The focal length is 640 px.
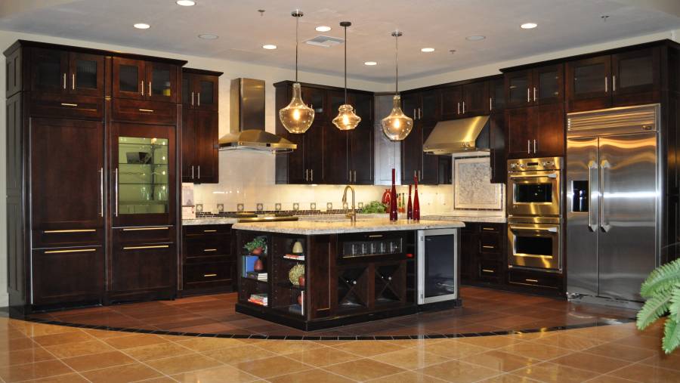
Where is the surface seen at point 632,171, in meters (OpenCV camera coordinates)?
(3.03, -0.21, 6.68)

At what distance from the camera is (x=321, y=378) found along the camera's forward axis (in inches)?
163

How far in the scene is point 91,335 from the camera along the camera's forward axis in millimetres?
5445

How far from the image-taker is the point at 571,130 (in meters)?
7.25

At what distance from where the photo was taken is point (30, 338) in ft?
17.5

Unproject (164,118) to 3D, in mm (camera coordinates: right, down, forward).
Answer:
(-1965, -820, 7211)

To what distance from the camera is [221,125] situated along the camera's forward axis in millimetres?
8305

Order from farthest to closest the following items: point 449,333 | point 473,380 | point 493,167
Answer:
point 493,167 > point 449,333 > point 473,380

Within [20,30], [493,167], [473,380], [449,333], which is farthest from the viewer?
[493,167]

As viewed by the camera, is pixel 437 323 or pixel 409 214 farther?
pixel 409 214

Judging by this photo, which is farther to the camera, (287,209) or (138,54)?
(287,209)

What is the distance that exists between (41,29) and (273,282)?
3603mm

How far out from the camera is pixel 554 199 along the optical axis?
7.37 metres

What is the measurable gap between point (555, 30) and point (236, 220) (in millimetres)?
4199

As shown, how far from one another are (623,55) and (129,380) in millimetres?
5797

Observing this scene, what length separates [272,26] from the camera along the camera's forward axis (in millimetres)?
6559

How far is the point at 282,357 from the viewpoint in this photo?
4.68 metres

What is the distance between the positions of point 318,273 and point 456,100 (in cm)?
411

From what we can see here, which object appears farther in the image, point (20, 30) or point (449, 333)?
point (20, 30)

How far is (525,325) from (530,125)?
2.79 m

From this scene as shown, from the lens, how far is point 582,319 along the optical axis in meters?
6.09

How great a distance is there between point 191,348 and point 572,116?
4851mm

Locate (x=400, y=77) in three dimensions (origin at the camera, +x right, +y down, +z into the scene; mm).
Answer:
(899, -1686, 9523)
